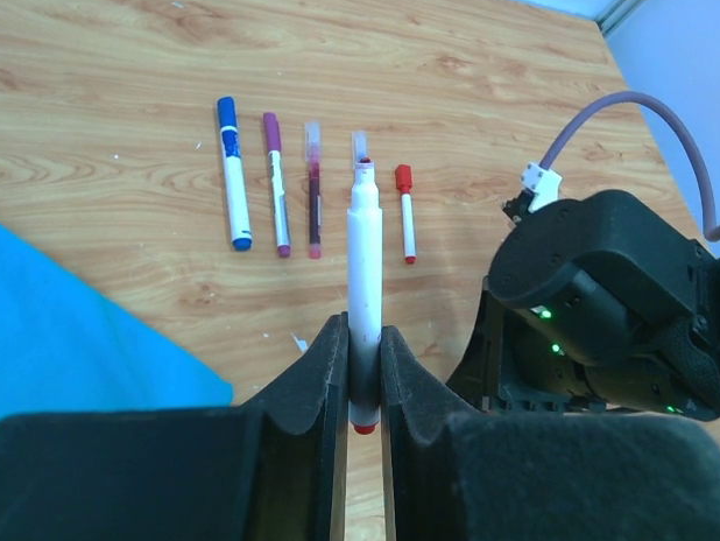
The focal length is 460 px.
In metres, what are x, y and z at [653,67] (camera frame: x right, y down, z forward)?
(0.492, -0.341, 0.750)

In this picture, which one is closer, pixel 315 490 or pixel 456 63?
pixel 315 490

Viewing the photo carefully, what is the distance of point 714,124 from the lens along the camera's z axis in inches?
26.53

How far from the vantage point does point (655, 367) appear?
196 millimetres

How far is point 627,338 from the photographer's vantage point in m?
0.19

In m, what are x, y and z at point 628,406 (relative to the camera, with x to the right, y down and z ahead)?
(0.136, 0.069, 0.226)

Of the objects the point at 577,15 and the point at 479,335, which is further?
the point at 577,15

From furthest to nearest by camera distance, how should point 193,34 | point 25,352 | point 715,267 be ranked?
point 193,34 > point 25,352 > point 715,267

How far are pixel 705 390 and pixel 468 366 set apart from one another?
0.18 meters

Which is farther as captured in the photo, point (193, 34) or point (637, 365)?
point (193, 34)

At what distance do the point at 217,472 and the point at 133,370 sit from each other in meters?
0.28

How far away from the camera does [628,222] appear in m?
0.17

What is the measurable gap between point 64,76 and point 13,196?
11.6 cm

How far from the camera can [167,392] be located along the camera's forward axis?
0.28 m

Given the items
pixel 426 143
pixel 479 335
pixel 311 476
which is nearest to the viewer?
pixel 311 476

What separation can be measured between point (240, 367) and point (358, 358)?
22.8 cm

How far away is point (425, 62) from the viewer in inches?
21.80

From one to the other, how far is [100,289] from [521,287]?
279mm

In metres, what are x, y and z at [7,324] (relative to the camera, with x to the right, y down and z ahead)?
(-0.206, 0.032, 0.266)

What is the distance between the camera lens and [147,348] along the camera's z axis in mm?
294

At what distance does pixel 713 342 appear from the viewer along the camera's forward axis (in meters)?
0.18

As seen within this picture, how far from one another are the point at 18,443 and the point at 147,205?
1.167 feet

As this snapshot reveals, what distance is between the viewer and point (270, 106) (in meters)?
0.44
